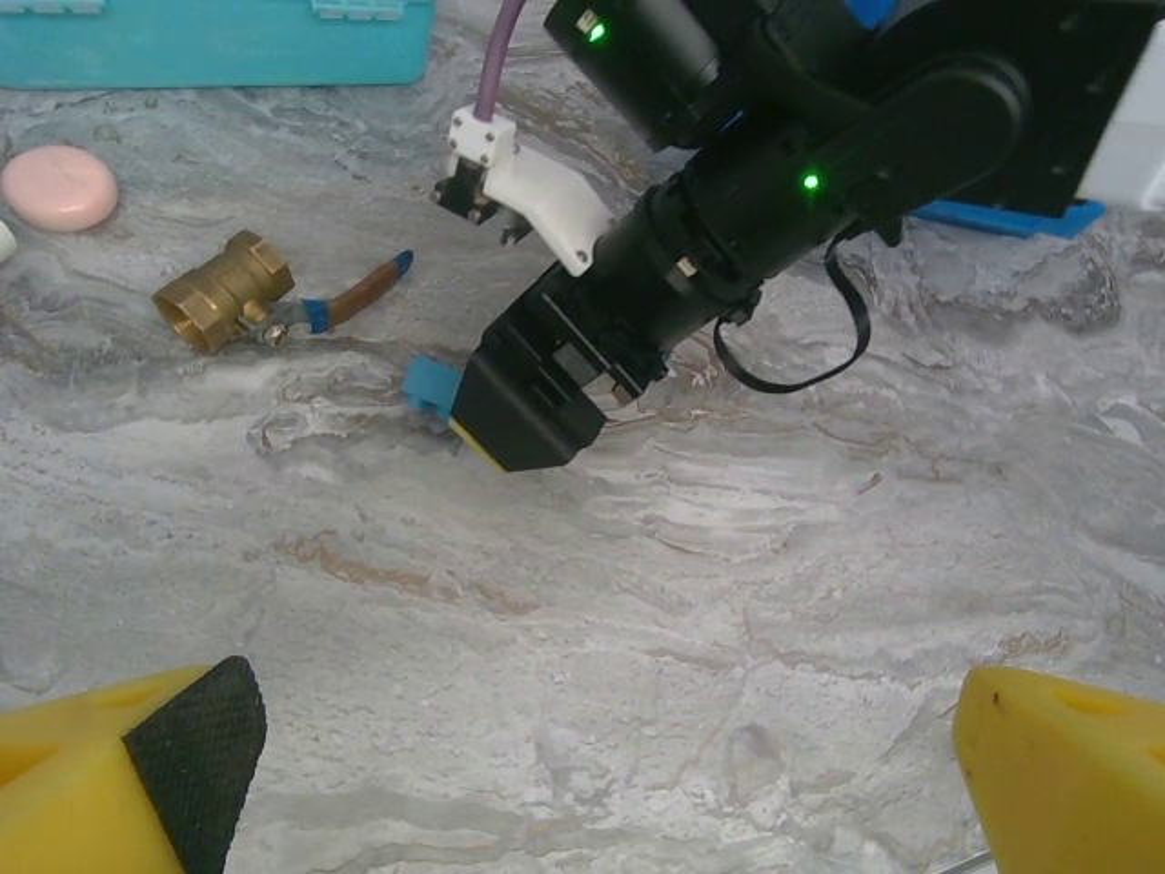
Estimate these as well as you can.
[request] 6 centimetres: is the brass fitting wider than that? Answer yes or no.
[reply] No.
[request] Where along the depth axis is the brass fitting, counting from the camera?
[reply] Approximately 33.6 centimetres.
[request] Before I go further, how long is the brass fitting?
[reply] Approximately 6.1 centimetres.
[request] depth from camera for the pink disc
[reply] Approximately 35.7 centimetres.
